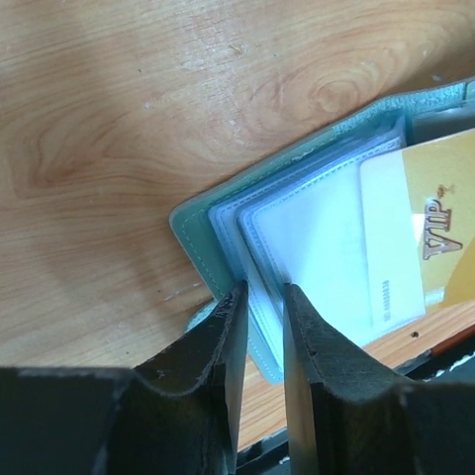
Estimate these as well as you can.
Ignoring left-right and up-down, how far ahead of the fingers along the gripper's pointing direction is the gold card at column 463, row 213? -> Approximately 2.3 cm
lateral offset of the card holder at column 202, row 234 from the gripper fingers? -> Left by 1.9 cm
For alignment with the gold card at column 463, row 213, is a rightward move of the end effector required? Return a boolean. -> True
